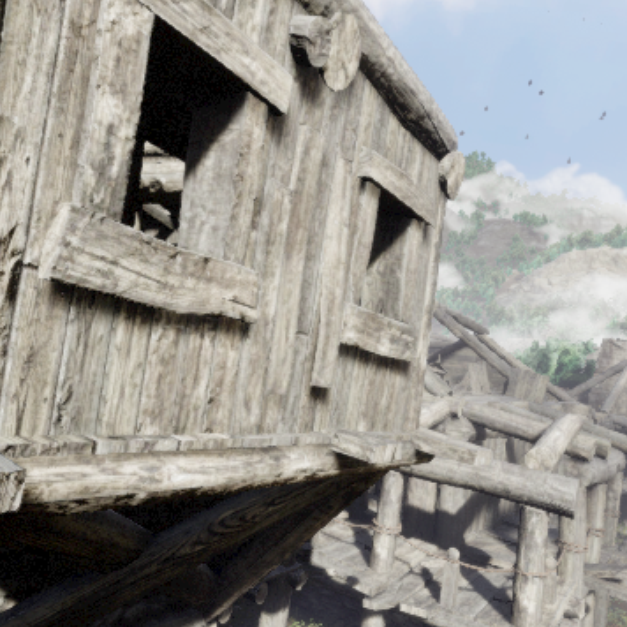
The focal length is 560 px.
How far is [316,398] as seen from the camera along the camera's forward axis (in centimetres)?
403

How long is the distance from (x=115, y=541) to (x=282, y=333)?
1827 millimetres

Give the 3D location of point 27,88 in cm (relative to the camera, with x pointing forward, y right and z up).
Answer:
(206, -107, 83)

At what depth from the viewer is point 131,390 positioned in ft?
8.46

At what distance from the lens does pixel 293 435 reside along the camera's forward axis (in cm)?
365

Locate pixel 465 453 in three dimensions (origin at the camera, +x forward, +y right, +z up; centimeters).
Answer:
(507, 132, -126)

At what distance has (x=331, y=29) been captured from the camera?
3.67m

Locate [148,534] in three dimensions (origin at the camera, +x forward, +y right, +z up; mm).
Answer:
(4172, -1301, -1748)

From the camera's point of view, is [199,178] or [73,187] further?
[199,178]

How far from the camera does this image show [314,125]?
12.3 feet

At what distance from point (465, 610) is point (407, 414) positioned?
5.49 m

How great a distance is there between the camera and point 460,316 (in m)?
24.3

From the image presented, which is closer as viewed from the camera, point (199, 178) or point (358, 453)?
point (199, 178)

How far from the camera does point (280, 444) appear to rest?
3.49m

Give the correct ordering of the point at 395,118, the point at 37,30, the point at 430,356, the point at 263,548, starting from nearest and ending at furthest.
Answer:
the point at 37,30 < the point at 395,118 < the point at 263,548 < the point at 430,356

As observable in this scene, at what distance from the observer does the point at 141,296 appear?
8.23 feet

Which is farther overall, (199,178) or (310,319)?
(310,319)

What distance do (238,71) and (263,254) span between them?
955mm

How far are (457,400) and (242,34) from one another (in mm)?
10257

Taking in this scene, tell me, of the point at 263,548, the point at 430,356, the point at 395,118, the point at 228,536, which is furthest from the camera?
the point at 430,356

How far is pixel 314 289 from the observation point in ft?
12.8

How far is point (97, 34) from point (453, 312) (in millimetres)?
22409

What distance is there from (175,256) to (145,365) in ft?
1.79
